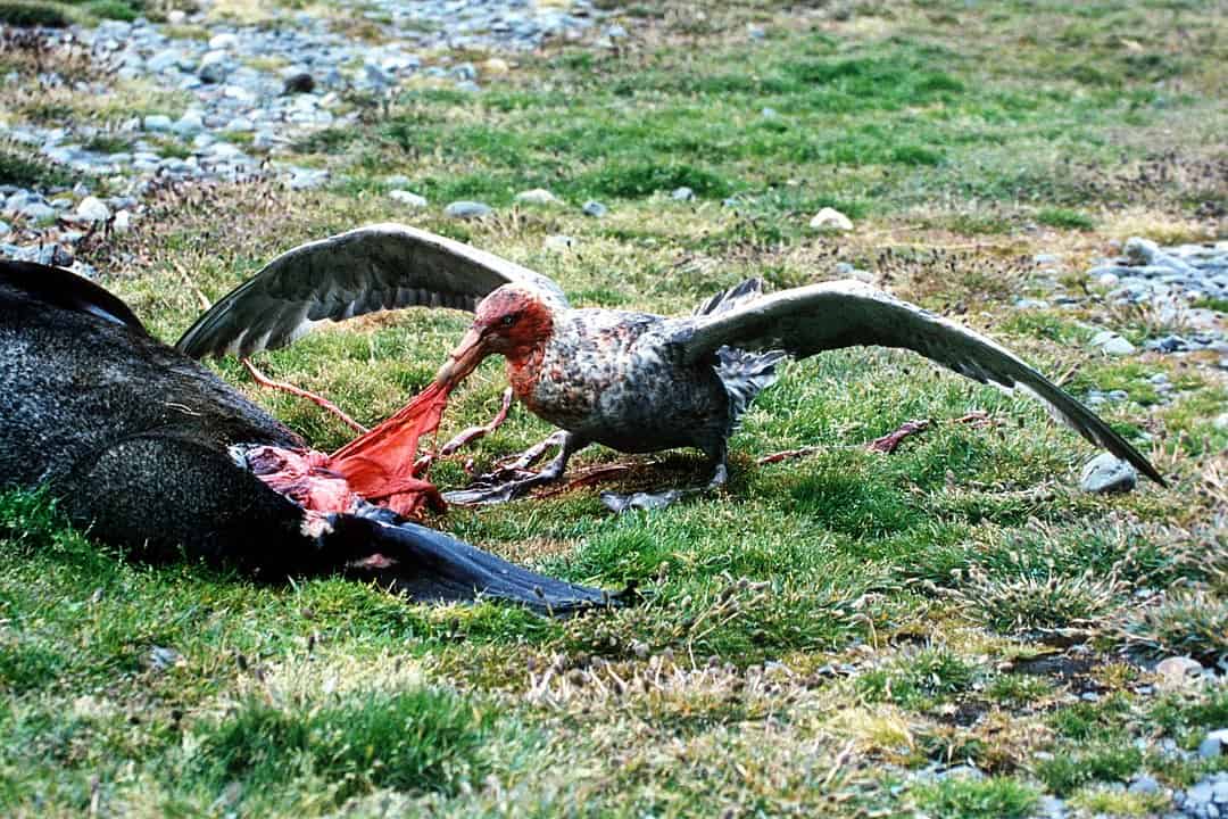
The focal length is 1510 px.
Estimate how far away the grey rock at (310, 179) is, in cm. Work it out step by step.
Endpoints: (289, 175), (328, 178)
Real span ≈ 32.1 cm
Apparent span = √((328 − 289)² + (178 − 175)²) = 39 px
Depth = focal length × real span ÷ apparent span = 1510 × 32.1 ÷ 39 = 1242.8 cm
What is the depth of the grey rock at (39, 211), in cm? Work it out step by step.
Endpoints: (21, 208), (58, 215)
Real span ≈ 26.4 cm
Apparent span = √((58 − 21)² + (215 − 208)²) = 38 px
Depth = focal length × real span ÷ apparent span = 1510 × 26.4 ÷ 38 = 1049.1 cm
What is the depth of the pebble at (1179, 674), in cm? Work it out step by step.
Endpoints: (1155, 673), (1204, 669)
Real span ≈ 17.2 cm
Apparent span = √((1204 − 1155)² + (673 − 669)²) = 49 px
Depth = focal length × real span ÷ apparent span = 1510 × 17.2 ÷ 49 = 530.0 cm
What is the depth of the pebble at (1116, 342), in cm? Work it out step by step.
Endpoints: (1092, 337), (1135, 352)
Real span ≈ 28.4 cm
Apparent span = √((1135 − 1092)² + (352 − 337)²) = 46 px
Depth = focal length × real span ÷ apparent span = 1510 × 28.4 ÷ 46 = 932.3 cm
